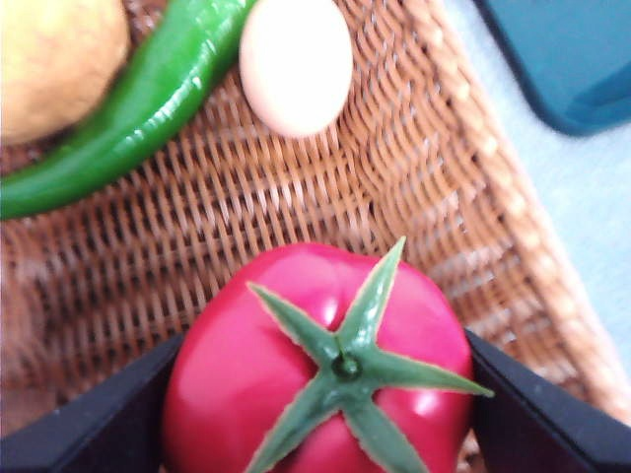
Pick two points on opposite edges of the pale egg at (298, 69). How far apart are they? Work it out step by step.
Physical size ≈ 4.4 cm
Opposite edges: (240, 69), (352, 69)
Size in pixels = 352 - 240 = 112 px
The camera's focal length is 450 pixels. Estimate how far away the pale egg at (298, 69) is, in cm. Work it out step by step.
Distance = focal length * physical size / size in pixels = 450 * 4.4 / 112 = 17.7 cm
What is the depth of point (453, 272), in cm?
15.9
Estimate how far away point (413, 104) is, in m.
0.163
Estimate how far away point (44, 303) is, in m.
0.165
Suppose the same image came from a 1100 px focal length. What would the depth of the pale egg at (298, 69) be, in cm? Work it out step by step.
Distance = focal length * physical size / size in pixels = 1100 * 4.4 / 112 = 43.2 cm
